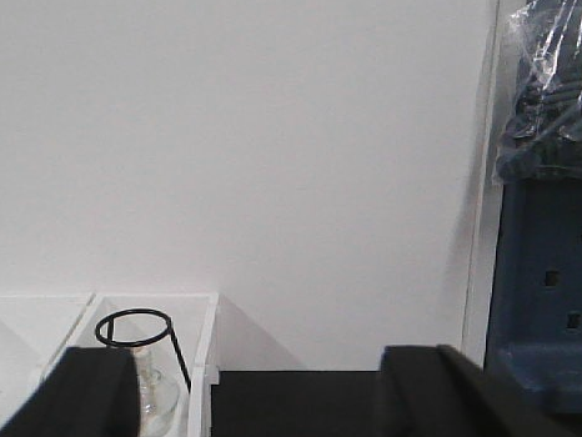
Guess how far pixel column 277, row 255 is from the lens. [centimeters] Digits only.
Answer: 76.9
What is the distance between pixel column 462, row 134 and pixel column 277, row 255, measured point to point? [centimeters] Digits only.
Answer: 26.2
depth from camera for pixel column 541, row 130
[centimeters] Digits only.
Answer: 64.5
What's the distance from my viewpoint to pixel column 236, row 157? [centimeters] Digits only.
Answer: 73.0
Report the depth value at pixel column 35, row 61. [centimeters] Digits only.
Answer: 68.7
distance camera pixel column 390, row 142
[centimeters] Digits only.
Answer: 73.3
